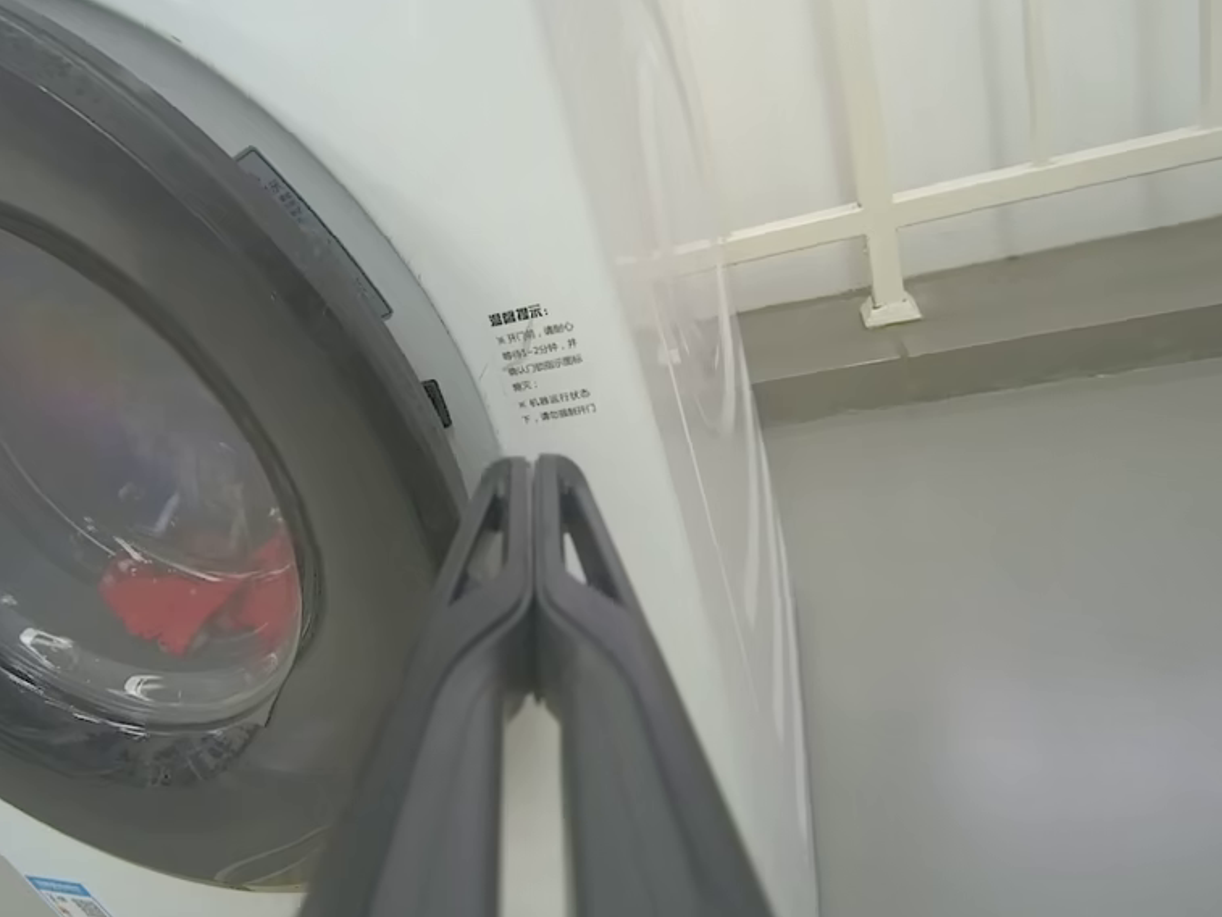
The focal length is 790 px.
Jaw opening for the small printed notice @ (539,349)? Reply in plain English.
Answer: Close to 1.2 inches.
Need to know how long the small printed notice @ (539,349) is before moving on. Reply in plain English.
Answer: About 1.8 inches, I think.
